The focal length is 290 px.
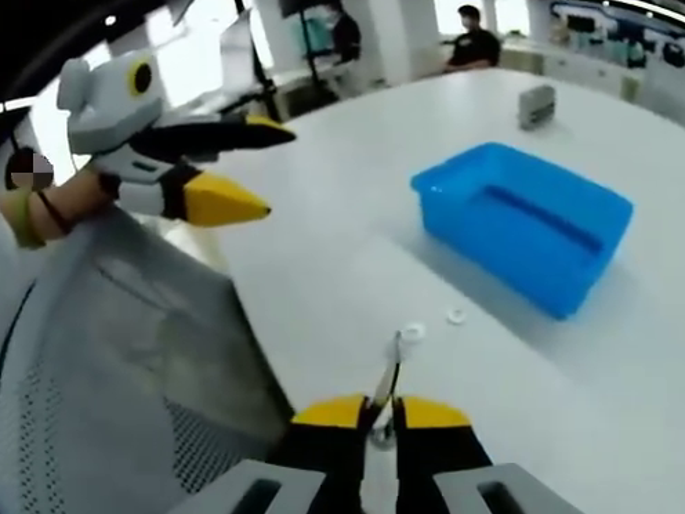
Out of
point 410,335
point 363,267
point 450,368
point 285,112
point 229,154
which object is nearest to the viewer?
point 450,368

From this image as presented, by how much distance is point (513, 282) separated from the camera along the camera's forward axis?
0.618 feet

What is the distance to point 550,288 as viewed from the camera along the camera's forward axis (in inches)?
6.10

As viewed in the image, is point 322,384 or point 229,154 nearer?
point 322,384

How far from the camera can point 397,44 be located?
312.8 centimetres

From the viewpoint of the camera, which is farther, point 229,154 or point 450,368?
point 229,154

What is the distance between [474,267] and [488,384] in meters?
0.100

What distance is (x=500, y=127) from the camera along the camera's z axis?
0.418 m

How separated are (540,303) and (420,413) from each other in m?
0.144

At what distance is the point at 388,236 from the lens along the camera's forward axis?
273 millimetres

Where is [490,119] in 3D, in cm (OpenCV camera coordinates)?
(27.2, -26.1, 45.6)

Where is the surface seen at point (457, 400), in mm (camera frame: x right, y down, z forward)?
(66, 86, 150)

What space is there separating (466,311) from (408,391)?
0.072 meters

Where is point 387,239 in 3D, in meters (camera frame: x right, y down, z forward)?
(0.042, -0.016, 0.271)

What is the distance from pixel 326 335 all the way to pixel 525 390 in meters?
0.142

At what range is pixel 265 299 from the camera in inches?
10.00

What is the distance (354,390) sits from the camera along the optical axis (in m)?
0.173

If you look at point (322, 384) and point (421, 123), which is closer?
point (322, 384)

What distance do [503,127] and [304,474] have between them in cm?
53.5

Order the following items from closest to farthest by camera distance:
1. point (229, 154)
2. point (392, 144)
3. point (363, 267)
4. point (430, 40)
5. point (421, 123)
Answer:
point (363, 267) → point (392, 144) → point (421, 123) → point (229, 154) → point (430, 40)

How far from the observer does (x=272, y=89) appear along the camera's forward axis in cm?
82.4

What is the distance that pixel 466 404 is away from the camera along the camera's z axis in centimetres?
14.6

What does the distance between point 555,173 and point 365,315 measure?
0.702ft
